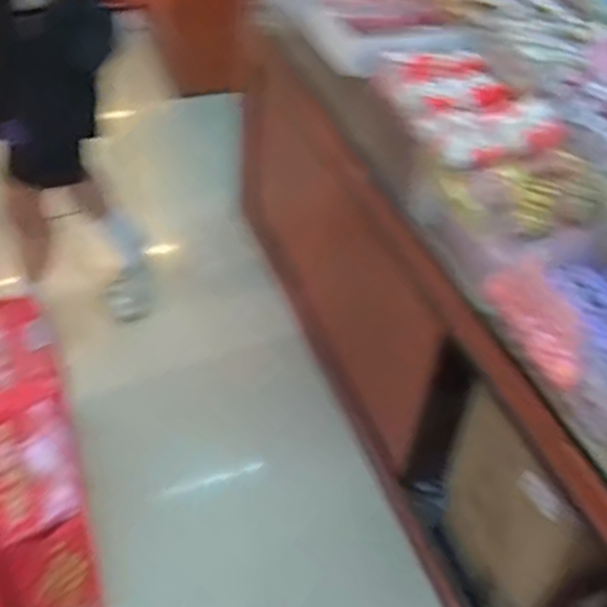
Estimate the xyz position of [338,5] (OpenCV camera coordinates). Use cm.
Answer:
(7.1, -61.4, 153.2)

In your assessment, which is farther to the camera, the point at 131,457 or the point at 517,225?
the point at 131,457

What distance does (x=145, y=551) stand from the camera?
200.0 centimetres

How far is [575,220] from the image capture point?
4.110ft

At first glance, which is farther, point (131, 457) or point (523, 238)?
point (131, 457)

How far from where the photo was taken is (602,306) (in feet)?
3.760

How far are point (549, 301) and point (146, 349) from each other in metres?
1.149

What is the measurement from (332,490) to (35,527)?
39.29 inches

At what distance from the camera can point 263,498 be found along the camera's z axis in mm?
2103

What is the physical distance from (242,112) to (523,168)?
52.99 inches

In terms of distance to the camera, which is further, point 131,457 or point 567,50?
point 131,457

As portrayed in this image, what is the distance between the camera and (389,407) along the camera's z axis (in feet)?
5.358

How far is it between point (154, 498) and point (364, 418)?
2.108ft

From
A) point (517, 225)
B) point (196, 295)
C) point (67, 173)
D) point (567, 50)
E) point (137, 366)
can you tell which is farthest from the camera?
point (196, 295)

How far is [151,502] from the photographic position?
6.645 ft

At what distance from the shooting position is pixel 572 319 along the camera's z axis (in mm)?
1103

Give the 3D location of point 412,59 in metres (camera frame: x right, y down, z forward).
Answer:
(0.202, -0.453, 1.384)

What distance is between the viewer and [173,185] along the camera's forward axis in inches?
83.15

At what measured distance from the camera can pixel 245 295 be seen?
2232 millimetres

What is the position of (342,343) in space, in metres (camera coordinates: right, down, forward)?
(0.089, 0.089, 1.778)

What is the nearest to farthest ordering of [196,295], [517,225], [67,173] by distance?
[517,225], [67,173], [196,295]

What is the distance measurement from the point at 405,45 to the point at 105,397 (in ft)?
3.711

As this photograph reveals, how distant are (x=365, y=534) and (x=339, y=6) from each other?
134.6cm
